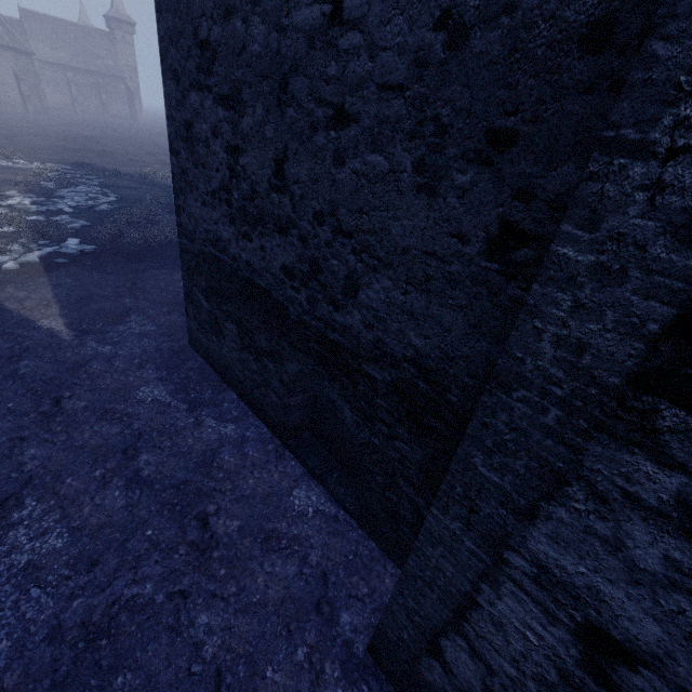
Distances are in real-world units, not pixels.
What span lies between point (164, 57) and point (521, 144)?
17.3ft

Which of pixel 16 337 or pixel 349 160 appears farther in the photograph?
pixel 16 337

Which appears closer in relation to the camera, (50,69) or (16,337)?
(16,337)

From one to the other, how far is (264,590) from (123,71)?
292 ft

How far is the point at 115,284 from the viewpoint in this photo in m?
9.04

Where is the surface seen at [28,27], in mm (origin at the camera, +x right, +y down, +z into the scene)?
(-50589, -50761, 55156)

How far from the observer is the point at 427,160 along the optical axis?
7.72 feet

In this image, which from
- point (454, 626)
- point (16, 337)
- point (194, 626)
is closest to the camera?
point (454, 626)

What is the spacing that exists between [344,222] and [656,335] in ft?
7.95

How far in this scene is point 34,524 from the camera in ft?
12.8

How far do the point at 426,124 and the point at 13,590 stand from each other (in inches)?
216

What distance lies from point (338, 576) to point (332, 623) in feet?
1.45

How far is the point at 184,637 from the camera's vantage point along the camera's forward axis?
3.27m

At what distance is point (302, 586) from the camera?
3.78 m

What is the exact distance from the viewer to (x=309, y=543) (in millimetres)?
4180

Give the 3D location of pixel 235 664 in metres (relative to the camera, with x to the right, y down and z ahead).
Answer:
(-1.01, 2.91, 3.16)

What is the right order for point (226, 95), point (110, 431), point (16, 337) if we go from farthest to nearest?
point (16, 337) > point (110, 431) > point (226, 95)

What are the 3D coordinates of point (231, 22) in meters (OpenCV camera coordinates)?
(-1.14, -3.24, 3.46)

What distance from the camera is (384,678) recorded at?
127 inches

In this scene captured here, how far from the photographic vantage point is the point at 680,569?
4.23 ft

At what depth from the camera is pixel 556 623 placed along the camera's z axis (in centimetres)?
174

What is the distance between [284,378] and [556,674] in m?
3.70
